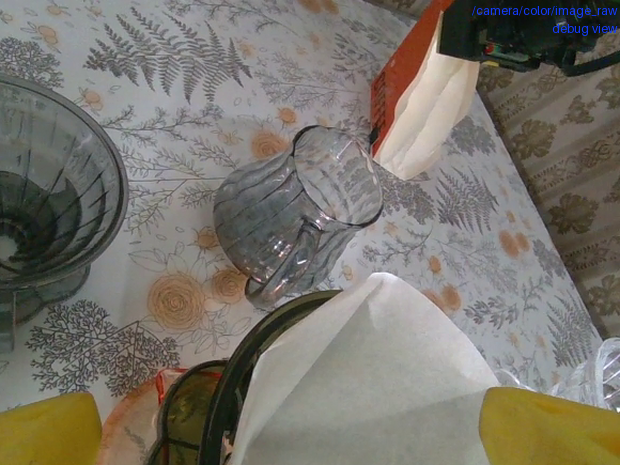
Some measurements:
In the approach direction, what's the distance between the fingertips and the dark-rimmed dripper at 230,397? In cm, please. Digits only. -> 1.0
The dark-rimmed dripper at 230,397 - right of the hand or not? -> No
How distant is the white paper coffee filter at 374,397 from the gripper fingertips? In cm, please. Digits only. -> 6.8
